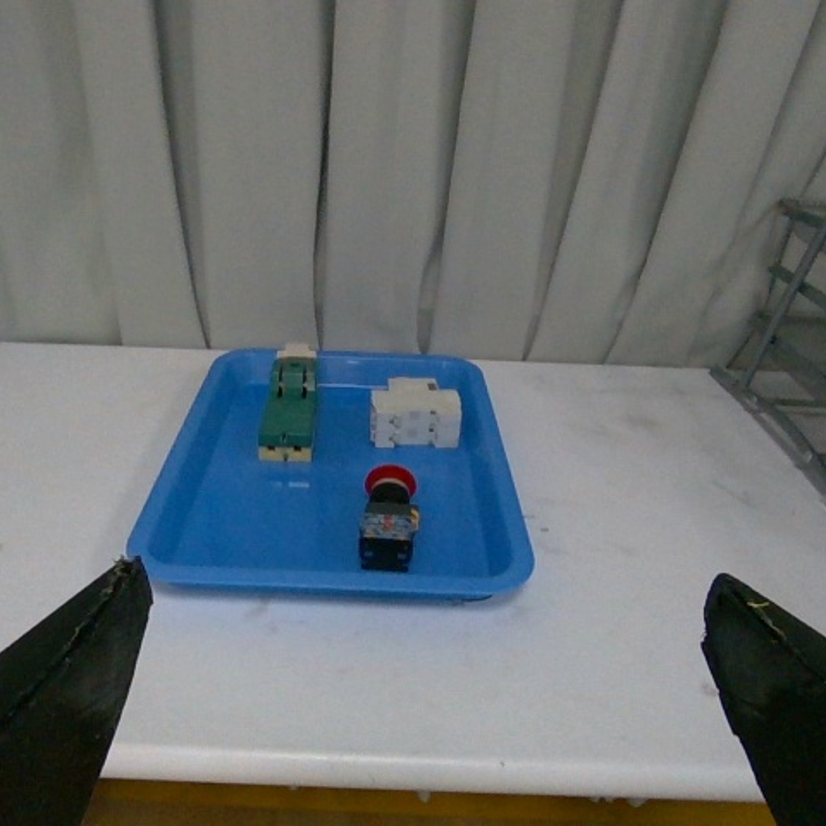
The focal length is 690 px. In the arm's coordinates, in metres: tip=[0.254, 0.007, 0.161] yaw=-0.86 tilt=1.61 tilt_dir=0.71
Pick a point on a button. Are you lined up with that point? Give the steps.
Button: pixel (389, 518)
Where the gripper would land, going straight down: below the image
Gap right in the image ≈ 0.024 m
Gap up in the image ≈ 0.299 m
Image right, in the arm's axes = (cos(yaw), sin(yaw)) = (cos(-0.86), sin(-0.86)) = (0.652, -0.758)
Image up, in the arm's axes = (-sin(yaw), cos(yaw)) = (0.758, 0.652)
Move = gap right × image right + gap up × image up = 0.024 × (0.652, -0.758) + 0.299 × (0.758, 0.652) = (0.242, 0.177) m
New position = tip + move = (0.254, 0.007) + (0.242, 0.177) = (0.496, 0.184) m
Length of the move = √(0.242² + 0.177²) = 0.300 m
Lined up (within 0.02 m)? 0.300 ≥ 0.02, so no
